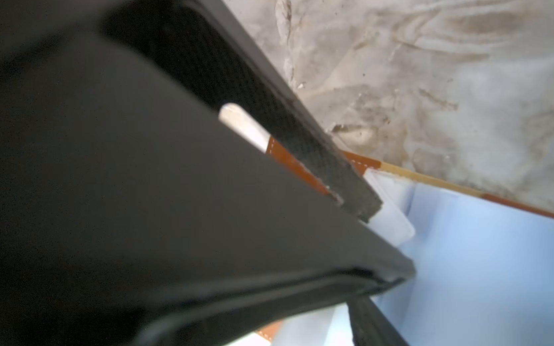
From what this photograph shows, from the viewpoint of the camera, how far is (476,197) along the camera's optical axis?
9.7 centimetres

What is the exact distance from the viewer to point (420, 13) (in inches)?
4.28

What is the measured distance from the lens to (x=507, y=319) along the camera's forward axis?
9.2cm

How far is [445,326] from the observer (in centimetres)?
10.0

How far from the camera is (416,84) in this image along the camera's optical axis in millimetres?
109

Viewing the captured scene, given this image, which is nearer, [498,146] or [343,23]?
[498,146]

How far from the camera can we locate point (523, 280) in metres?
0.090

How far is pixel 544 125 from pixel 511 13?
0.156 ft

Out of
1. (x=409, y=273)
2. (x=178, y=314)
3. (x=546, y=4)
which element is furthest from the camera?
(x=546, y=4)

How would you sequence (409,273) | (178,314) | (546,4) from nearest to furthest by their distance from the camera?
1. (178,314)
2. (409,273)
3. (546,4)

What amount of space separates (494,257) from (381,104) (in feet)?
0.263

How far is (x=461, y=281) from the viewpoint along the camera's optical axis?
0.321ft

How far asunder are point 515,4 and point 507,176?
0.070 m

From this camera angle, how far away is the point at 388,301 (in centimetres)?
11.0

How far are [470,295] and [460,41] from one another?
0.108 m

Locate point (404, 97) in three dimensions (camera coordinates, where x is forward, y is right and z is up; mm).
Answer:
(111, 64, 36)

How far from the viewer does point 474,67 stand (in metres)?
0.100

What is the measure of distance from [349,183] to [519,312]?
0.095 metres

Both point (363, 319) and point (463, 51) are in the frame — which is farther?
point (463, 51)

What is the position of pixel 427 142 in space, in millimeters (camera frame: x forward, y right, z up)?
(106, 73, 14)

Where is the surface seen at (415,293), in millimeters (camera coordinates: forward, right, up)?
(105, 66, -53)

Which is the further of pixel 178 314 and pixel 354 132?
pixel 354 132

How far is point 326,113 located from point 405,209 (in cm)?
6.2
